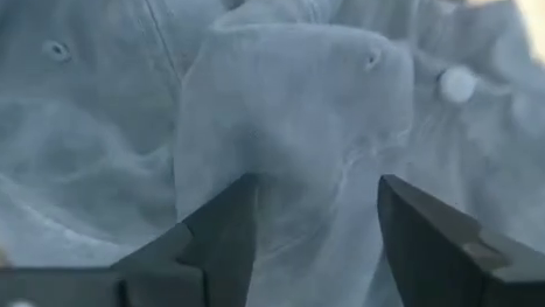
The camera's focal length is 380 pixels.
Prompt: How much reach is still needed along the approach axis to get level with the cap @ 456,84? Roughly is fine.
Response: Approximately 0.07 metres.

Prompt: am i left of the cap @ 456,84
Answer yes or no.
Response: yes

